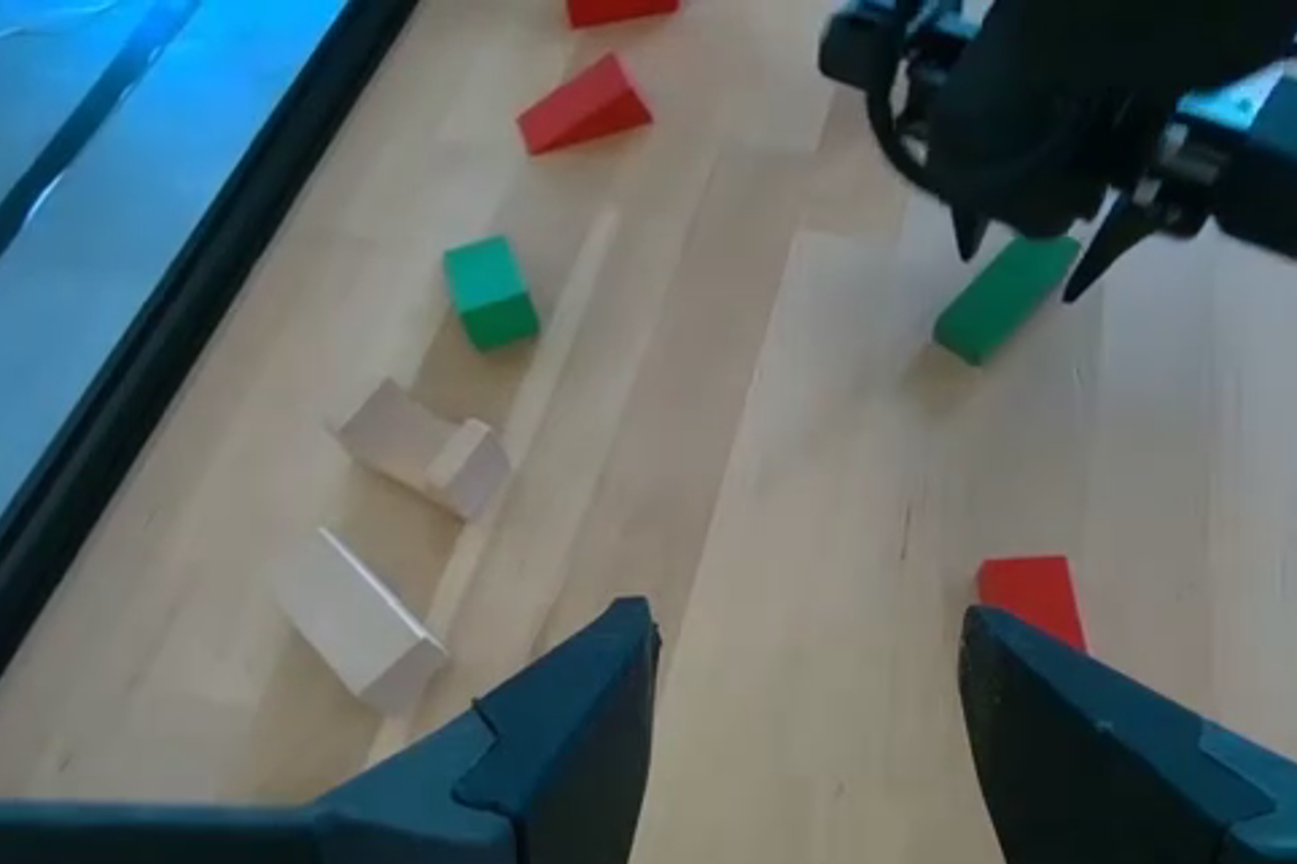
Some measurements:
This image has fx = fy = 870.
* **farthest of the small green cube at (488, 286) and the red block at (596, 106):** The red block
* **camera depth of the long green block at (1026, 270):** 38.0 centimeters
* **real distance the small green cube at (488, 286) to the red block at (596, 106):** 12.4 centimeters
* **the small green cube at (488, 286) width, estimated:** 3.1 centimeters
